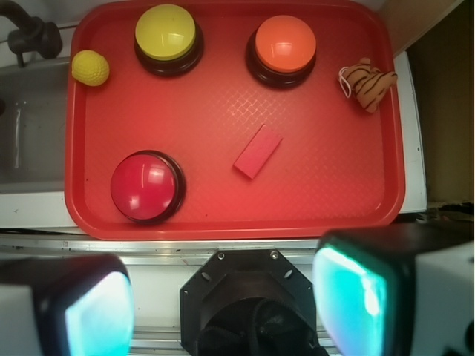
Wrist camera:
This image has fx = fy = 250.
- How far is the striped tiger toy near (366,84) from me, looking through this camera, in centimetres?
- Around 27.1 cm.
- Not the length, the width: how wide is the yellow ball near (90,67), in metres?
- 0.043 m
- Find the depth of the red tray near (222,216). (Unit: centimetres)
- 29.2 cm, roughly.
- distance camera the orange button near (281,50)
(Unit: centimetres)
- 26.7 cm.
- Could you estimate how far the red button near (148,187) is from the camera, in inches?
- I'd estimate 10.3 in.
